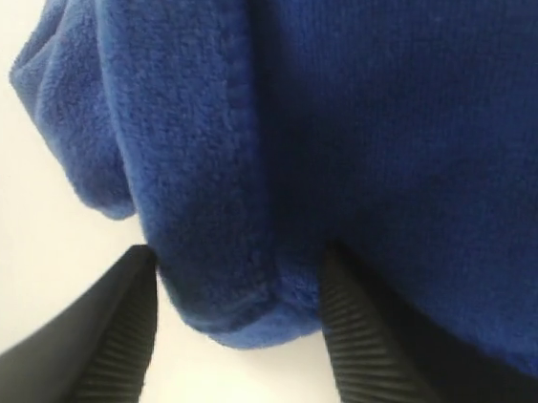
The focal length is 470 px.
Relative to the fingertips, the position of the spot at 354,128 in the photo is higher.
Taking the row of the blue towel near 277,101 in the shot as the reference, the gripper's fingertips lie below it.
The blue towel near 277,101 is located 4.6 cm from the end effector's fingertips.
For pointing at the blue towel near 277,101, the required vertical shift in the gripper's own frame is up.
